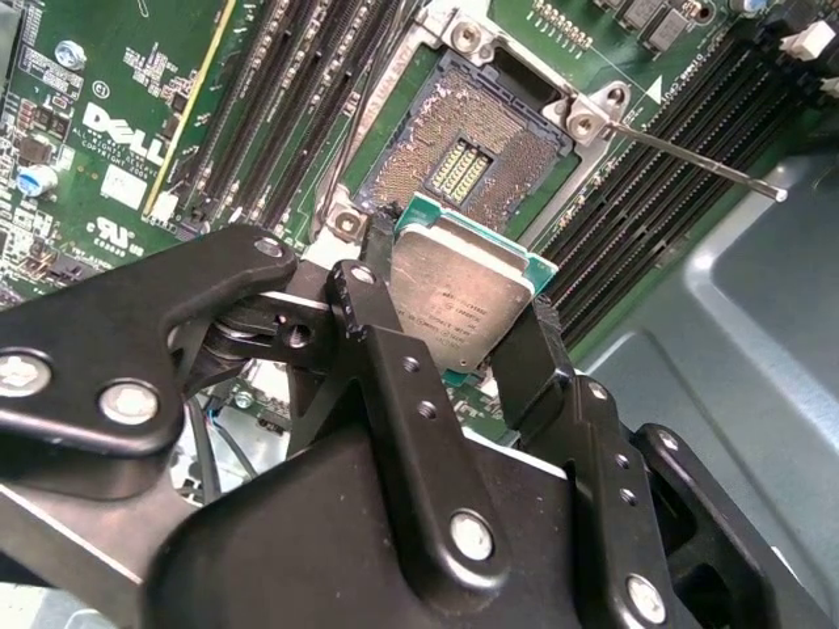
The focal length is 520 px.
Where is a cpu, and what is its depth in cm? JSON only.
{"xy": [462, 304], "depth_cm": 14.2}
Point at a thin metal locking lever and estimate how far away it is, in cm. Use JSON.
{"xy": [695, 160], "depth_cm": 12.6}
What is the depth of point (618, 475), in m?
0.090
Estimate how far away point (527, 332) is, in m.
0.138
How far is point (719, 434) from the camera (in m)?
0.151
